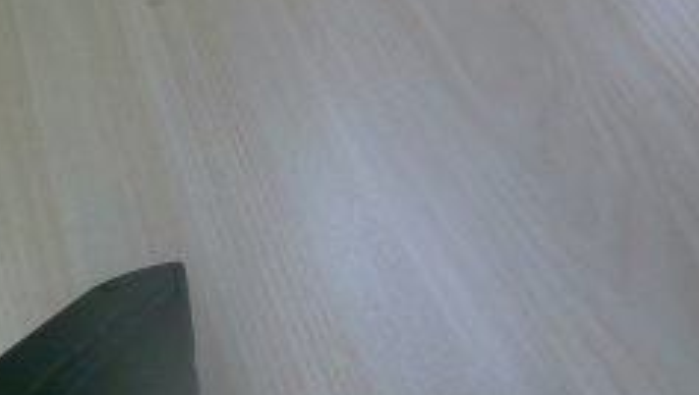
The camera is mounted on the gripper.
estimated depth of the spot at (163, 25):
8.5 inches
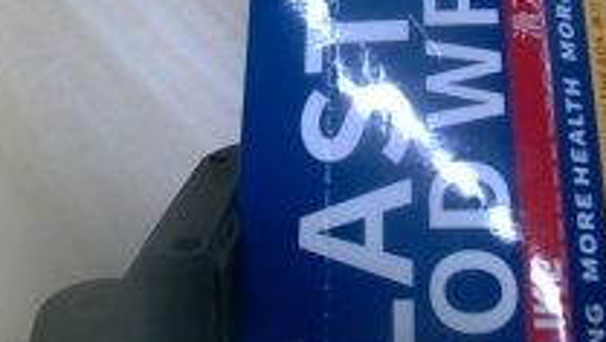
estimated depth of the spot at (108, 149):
5.5 inches
